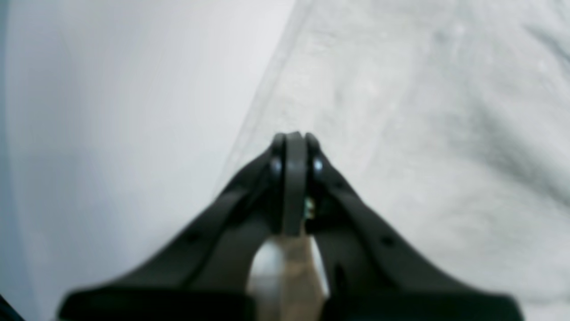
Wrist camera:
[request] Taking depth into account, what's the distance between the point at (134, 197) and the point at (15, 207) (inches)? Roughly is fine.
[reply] ~3 inches
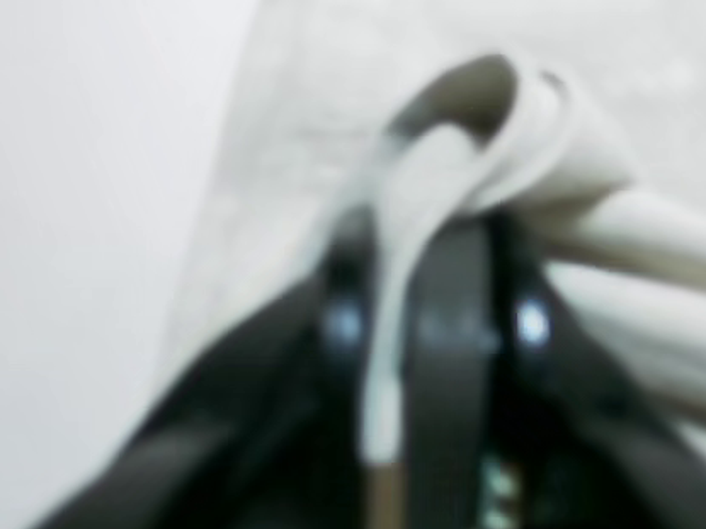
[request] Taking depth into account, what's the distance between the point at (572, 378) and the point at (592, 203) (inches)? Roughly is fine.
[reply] ~2 inches
